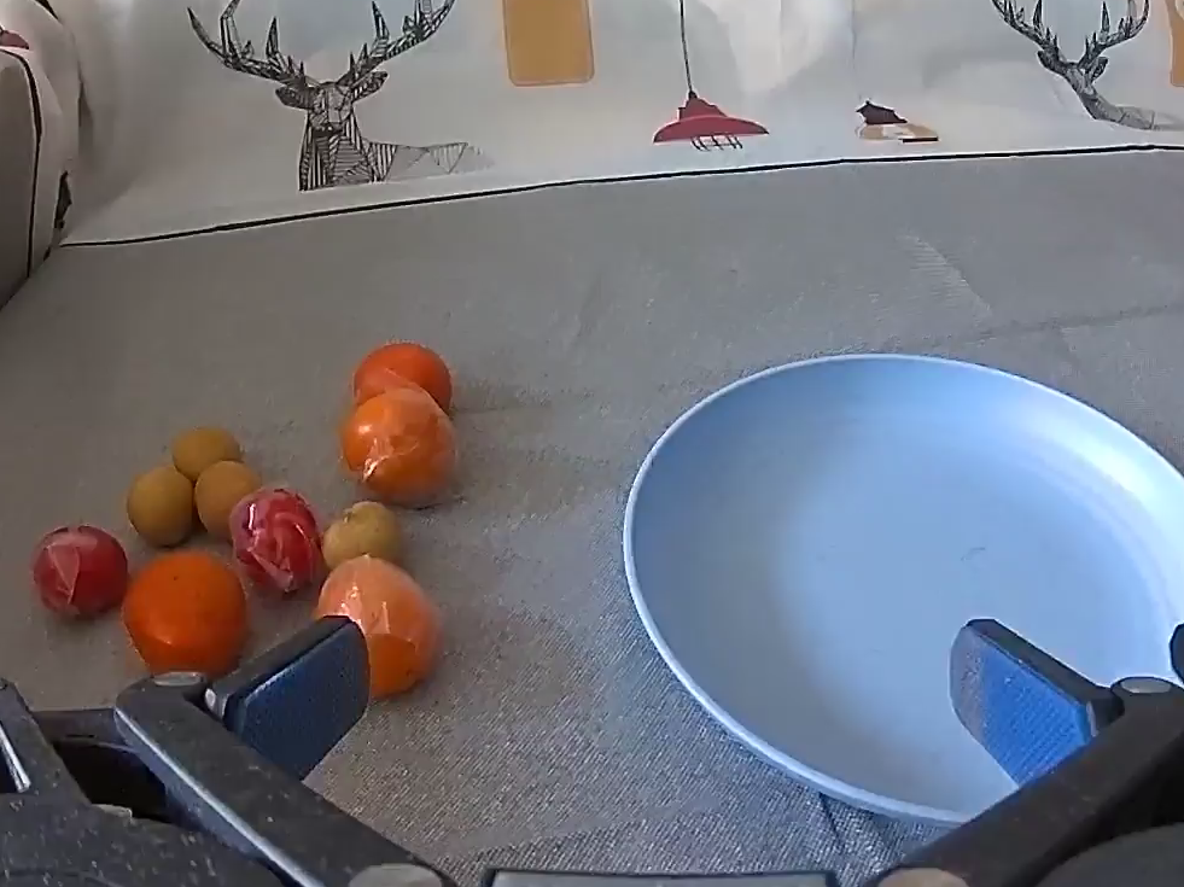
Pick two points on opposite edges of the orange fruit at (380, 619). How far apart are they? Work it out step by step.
Real span ~ 4.0 cm
Edge pixels: (341, 562), (424, 681)
Span in the image = sqrt((424 - 341)**2 + (681 - 562)**2) = 145 px
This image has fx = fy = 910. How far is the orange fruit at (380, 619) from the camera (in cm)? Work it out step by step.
Distance from the camera = focal length * real span / span in the image = 910 * 4.0 / 145 = 25.1 cm
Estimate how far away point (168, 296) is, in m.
0.410
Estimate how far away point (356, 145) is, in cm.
54.4
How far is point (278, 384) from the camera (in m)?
0.358
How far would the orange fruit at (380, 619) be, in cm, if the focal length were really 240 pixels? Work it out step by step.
Distance from the camera = focal length * real span / span in the image = 240 * 4.0 / 145 = 6.6 cm
